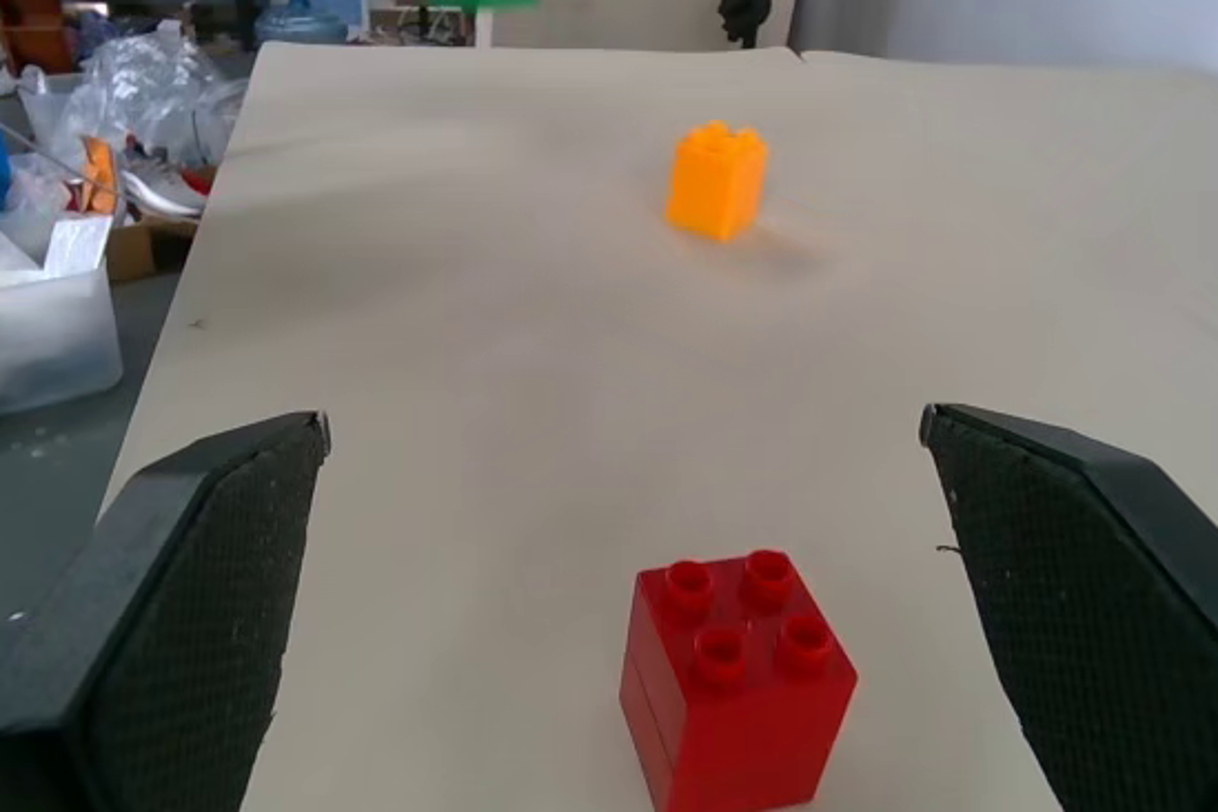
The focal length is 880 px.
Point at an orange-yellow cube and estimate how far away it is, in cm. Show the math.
Position in the image: (719, 169)
Edges: (707, 235), (728, 128)
Apparent size = √((728 - 707)² + (235 - 128)²) = 109 px
Real size ≈ 4.7 cm
Depth = focal length · real size / apparent size = 880 · 4.7 / 109 = 37.9 cm
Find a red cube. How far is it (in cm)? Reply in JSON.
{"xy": [739, 677], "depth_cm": 14.5}
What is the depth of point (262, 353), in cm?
29.1
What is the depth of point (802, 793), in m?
0.165
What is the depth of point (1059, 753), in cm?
7.6
